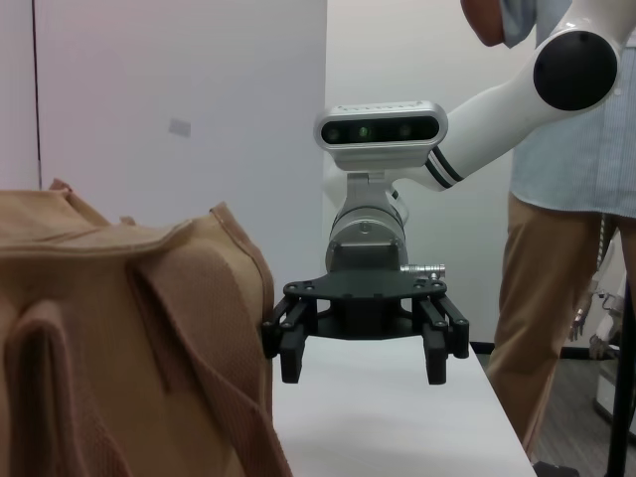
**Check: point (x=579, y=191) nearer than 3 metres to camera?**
Yes.

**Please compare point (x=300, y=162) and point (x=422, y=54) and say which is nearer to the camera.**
point (x=300, y=162)

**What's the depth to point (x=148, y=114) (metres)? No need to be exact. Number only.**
0.91

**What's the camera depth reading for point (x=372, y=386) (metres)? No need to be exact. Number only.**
0.70

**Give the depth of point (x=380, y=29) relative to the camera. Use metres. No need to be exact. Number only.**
2.34

